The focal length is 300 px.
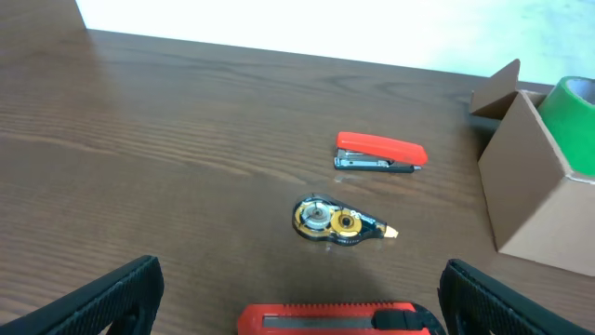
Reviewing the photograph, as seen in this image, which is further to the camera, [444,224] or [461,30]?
[461,30]

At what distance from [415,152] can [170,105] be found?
13.12 inches

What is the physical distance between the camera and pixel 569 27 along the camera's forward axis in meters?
0.493

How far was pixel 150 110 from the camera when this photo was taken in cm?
41.7

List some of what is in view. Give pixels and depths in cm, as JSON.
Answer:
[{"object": "red utility knife", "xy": [336, 319], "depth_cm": 21.5}]

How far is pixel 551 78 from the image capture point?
0.549 m

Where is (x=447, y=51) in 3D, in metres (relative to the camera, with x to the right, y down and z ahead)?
(0.268, -0.212, 0.544)

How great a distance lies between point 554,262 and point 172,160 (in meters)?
0.385

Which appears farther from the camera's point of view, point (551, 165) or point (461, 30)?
point (461, 30)

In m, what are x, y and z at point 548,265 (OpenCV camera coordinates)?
(0.222, 0.087, 0.267)

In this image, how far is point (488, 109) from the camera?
38.0cm

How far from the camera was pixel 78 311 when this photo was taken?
63 millimetres

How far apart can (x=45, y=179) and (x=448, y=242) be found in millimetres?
410

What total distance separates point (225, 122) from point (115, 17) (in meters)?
0.409

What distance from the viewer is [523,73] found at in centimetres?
54.9

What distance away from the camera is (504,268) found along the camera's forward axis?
0.264m

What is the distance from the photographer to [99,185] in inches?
12.17

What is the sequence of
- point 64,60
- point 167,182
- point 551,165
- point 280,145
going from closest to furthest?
point 551,165
point 167,182
point 280,145
point 64,60
